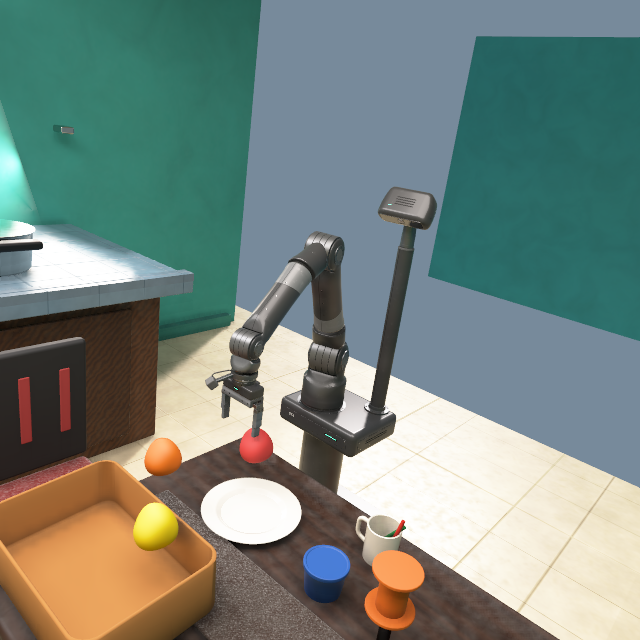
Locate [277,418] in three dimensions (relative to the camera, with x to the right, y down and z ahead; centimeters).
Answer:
(-26.4, 61.2, 343.9)

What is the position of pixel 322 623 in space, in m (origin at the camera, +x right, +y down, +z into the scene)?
(0.005, 0.624, 1.139)

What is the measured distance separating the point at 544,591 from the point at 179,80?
12.212 feet

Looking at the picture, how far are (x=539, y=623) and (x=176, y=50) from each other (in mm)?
3874

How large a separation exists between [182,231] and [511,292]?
4352 millimetres

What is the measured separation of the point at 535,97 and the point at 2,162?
219.25 inches

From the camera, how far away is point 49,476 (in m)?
1.891

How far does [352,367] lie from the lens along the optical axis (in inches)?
170.73

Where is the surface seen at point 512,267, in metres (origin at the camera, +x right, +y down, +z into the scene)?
(2.376, -0.648, 6.833)

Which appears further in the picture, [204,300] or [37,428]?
[204,300]

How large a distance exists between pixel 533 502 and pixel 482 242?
4618 millimetres

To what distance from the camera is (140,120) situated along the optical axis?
371.8 cm

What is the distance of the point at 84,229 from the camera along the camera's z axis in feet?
12.018

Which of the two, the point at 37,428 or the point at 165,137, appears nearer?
the point at 37,428

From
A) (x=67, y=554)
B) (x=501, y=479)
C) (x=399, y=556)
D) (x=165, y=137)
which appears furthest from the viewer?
(x=165, y=137)

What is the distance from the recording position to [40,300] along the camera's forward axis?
87.92 inches

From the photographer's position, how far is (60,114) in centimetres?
332.8

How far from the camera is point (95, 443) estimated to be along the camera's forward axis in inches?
109.54

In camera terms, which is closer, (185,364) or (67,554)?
(67,554)

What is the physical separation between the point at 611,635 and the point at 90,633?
2055 mm

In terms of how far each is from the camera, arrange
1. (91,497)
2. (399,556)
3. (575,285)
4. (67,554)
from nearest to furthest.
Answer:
(399,556)
(67,554)
(91,497)
(575,285)

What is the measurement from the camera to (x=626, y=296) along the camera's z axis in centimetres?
605.1

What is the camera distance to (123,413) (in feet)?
9.364
